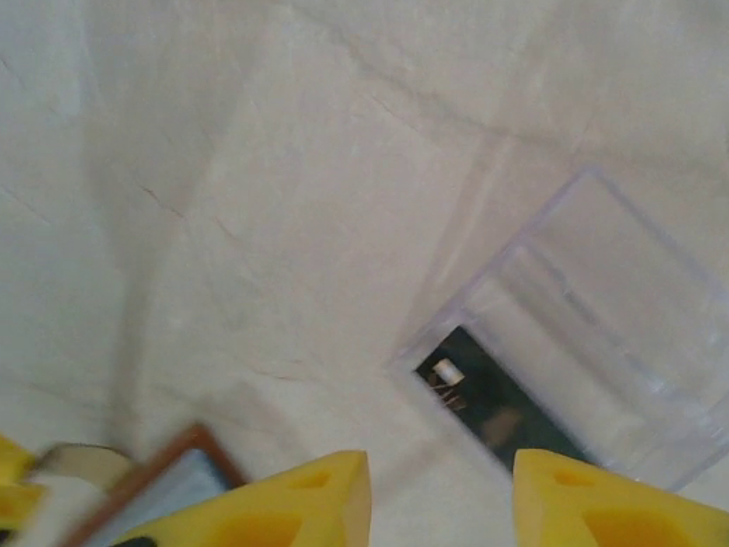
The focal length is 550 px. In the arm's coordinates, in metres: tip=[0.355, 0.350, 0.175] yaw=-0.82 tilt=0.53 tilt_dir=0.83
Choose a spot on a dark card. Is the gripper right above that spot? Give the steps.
Dark card: at (488, 411)
Spot straight below the gripper: (456, 376)
Error right in the picture ≈ 0.014 m
Error up in the picture ≈ -0.014 m
Picture right, in the arm's axes = (cos(yaw), sin(yaw)) = (cos(-0.82), sin(-0.82)) = (0.682, -0.731)
Picture up, in the arm's axes = (-sin(yaw), cos(yaw)) = (0.731, 0.682)
Move = error right · picture right + error up · picture up = 0.014 · (0.682, -0.731) + (-0.014) · (0.731, 0.682) = (-0.001, -0.020) m
New position = tip + move = (0.355, 0.350) + (-0.001, -0.020) = (0.354, 0.330) m
Distance to move = √((-0.001)² + (-0.020)²) = 0.02002 m
Lined up (within 0.02 m)? 0.02002 ≥ 0.02, so no
